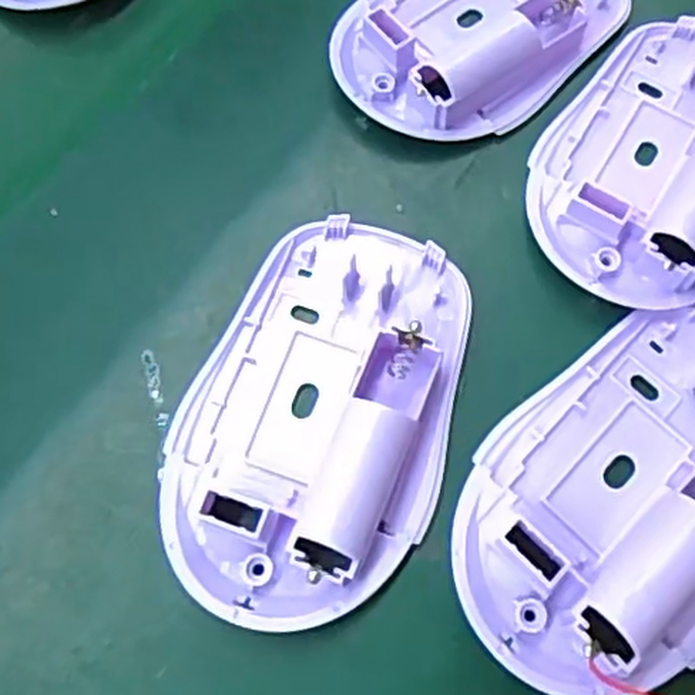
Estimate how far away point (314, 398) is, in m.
0.186
